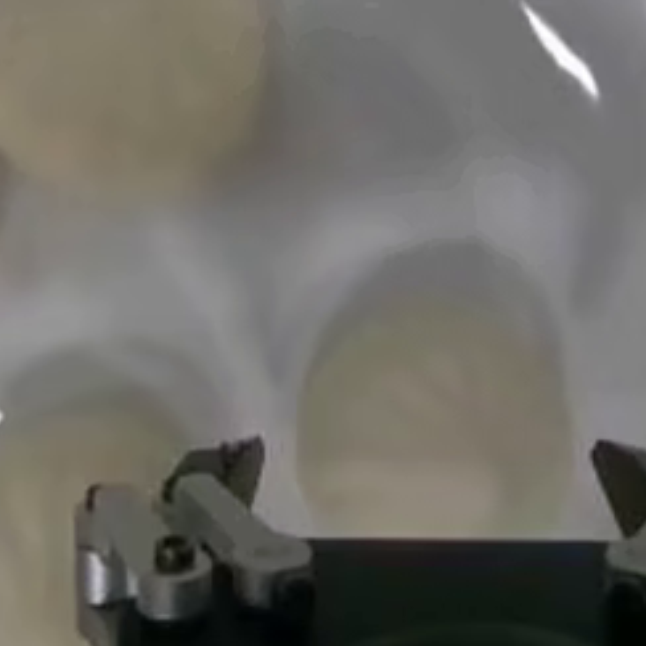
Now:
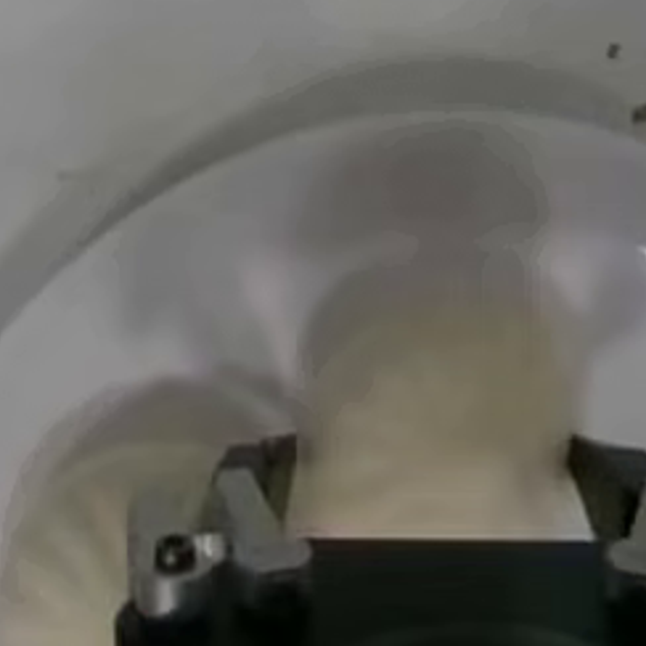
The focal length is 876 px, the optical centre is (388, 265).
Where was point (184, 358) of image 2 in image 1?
out of view
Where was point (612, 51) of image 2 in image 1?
out of view
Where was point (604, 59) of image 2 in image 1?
out of view
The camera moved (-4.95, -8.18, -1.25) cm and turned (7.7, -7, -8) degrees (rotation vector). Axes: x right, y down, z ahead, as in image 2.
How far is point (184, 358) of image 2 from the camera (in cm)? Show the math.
Same point in image 1: out of view, so can't triangulate
Depth by eye ~ 23.5 cm
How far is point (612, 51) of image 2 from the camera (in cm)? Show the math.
Same point in image 1: out of view, so can't triangulate
Depth by eye ~ 27.4 cm
